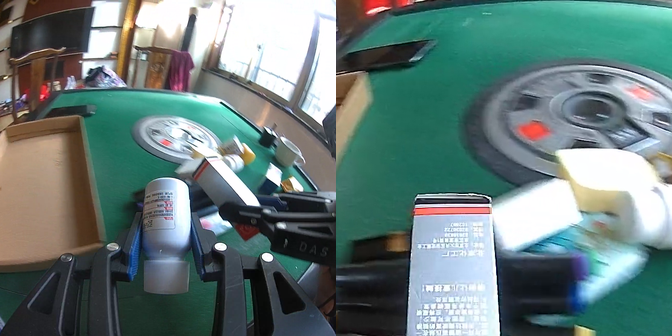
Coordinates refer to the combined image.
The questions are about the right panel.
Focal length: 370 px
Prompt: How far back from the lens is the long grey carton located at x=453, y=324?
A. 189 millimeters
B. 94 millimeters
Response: B

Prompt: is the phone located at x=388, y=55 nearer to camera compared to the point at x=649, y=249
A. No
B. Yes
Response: A

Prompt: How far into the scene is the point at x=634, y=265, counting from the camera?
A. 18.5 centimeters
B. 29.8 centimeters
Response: A

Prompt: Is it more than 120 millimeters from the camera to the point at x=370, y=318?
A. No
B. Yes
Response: B

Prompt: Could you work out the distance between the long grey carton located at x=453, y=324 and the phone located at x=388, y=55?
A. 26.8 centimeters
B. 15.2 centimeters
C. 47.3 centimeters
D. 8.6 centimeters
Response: C

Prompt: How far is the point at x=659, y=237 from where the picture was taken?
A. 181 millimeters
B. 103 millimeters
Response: A

